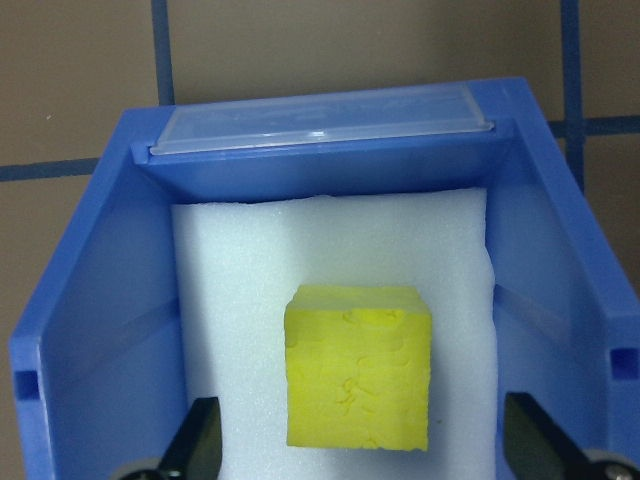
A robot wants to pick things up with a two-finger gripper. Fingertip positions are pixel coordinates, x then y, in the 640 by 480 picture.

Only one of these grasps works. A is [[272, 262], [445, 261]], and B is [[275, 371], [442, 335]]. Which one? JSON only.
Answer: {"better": "B", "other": "slips"}

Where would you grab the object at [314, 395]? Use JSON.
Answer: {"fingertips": [[273, 354], [444, 357]]}

